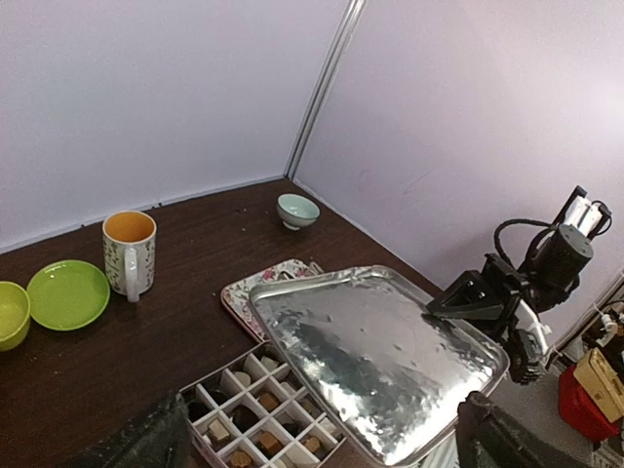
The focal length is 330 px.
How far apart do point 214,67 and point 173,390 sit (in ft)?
2.105

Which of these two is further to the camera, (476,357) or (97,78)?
(97,78)

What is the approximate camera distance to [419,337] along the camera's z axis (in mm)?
270

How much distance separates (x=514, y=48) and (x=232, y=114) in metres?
0.737

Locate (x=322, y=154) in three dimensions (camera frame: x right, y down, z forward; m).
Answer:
(0.005, -0.289, 1.039)

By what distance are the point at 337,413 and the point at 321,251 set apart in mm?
621

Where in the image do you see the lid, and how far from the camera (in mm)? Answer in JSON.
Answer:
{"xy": [375, 350], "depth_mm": 245}

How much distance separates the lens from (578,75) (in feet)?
1.802

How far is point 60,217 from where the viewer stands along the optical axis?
1.733ft

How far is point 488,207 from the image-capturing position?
2.578 feet

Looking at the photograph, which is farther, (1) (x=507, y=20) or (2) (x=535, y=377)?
(1) (x=507, y=20)

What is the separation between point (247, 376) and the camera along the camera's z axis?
1.434ft

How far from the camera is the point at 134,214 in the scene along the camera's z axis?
18.84 inches

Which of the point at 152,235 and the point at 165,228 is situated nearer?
the point at 152,235

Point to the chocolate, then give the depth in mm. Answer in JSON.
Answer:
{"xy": [240, 408], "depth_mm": 392}

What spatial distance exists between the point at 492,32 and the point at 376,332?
2.678 feet

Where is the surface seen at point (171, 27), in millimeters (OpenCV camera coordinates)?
(-287, -414, 492)

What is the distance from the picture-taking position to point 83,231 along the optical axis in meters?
0.551

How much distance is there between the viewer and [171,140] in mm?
663
